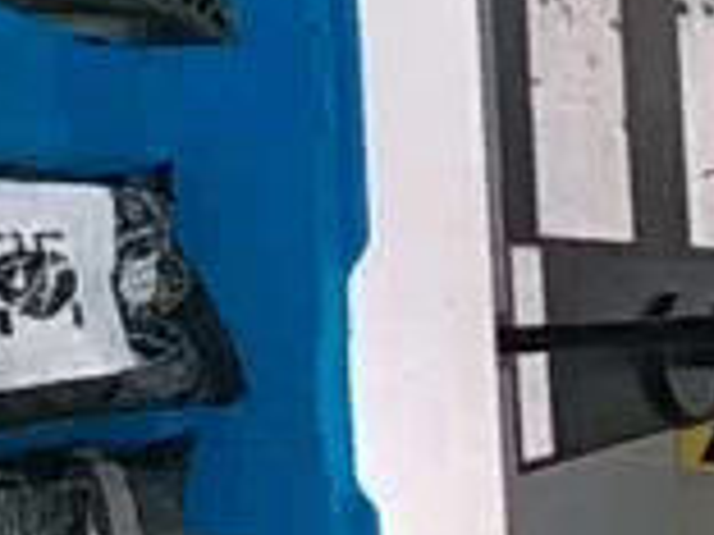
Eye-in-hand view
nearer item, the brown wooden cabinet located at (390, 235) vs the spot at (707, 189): No brown wooden cabinet in this image.
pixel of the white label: (20, 290)
